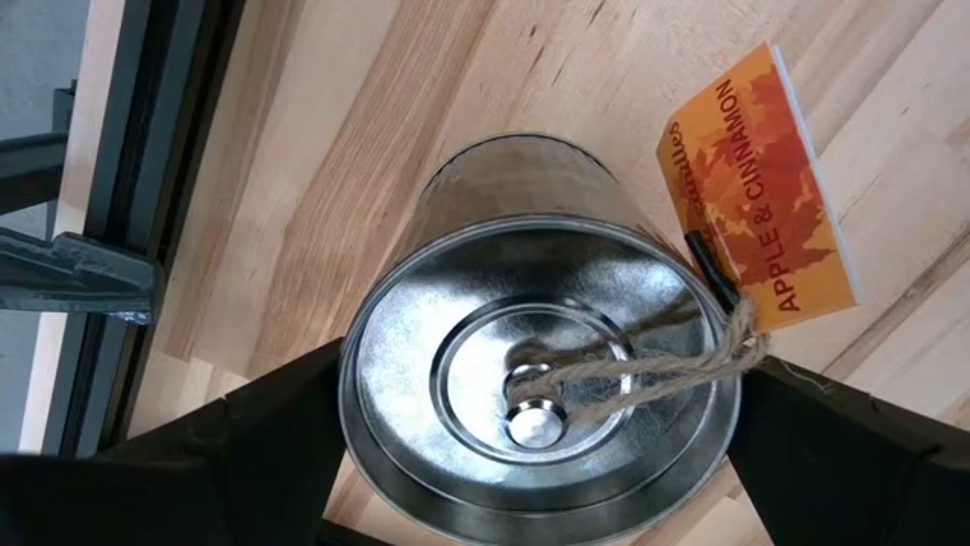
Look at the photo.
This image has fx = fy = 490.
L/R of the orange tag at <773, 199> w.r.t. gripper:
Right.
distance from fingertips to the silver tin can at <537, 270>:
32 millimeters.
